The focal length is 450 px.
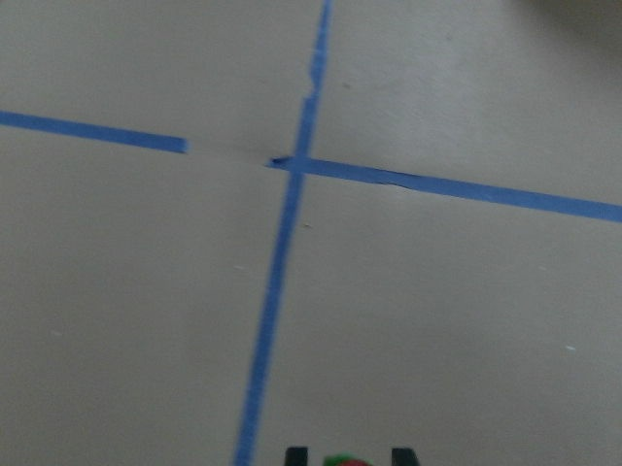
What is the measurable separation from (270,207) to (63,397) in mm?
156

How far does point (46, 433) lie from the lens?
0.801ft

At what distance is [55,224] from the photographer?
27.4 cm

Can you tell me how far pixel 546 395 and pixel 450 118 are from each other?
164 millimetres

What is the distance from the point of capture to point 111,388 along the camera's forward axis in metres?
0.25

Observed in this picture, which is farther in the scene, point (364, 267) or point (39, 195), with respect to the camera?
point (39, 195)

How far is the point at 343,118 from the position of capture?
0.914ft

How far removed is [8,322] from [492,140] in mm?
305

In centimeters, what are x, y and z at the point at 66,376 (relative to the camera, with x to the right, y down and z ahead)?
(-13.7, 8.1, 25.1)

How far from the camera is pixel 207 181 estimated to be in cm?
27.4

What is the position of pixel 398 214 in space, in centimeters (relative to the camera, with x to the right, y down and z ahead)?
(5.1, -1.0, 26.2)

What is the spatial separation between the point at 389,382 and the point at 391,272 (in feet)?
0.19

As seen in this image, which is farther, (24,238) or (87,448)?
(24,238)

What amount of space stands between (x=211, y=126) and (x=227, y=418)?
0.566 ft

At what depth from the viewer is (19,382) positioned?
0.25m

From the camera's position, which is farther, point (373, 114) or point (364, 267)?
point (373, 114)

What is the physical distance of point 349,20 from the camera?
29.7cm

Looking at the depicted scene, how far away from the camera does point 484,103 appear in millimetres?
276

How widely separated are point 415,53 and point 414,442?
0.754 ft

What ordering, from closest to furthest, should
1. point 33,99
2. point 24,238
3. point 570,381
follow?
1. point 570,381
2. point 24,238
3. point 33,99

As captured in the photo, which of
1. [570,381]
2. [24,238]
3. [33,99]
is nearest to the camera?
[570,381]

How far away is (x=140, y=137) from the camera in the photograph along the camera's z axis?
0.934 ft

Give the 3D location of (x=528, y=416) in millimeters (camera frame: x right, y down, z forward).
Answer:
(111, 95, 231)
